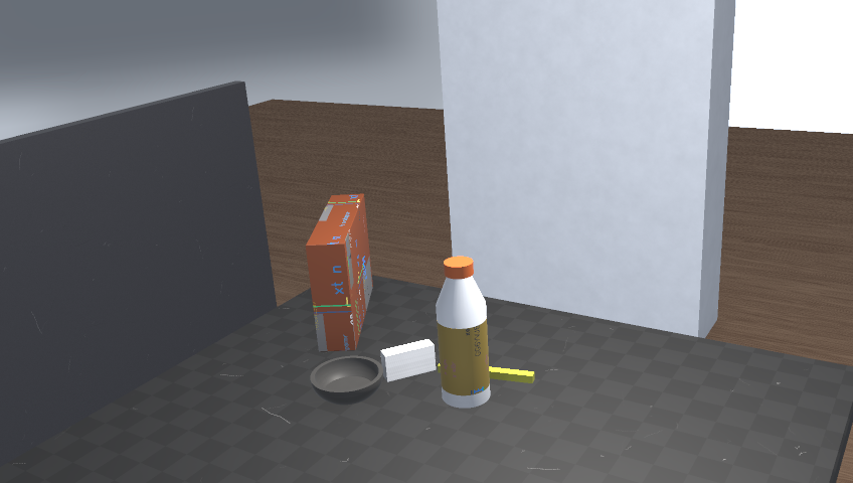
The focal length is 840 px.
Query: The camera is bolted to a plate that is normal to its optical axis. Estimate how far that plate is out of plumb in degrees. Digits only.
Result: 20
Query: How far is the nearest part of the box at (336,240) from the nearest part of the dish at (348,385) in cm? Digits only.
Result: 6
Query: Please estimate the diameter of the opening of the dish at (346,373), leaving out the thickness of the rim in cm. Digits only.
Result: 7
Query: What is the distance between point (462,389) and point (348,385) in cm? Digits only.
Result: 14
